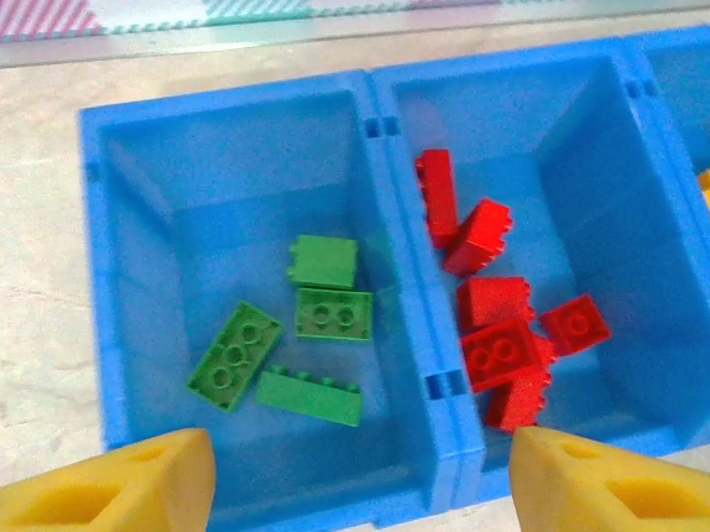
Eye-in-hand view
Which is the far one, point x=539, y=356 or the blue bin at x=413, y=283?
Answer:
point x=539, y=356
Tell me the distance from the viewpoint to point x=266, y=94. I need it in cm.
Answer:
about 25.5 cm
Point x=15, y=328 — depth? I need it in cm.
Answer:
about 32.3 cm
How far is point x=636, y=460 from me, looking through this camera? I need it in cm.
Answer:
about 7.4 cm
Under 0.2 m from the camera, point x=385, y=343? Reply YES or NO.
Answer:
NO
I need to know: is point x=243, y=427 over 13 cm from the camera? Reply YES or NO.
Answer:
YES
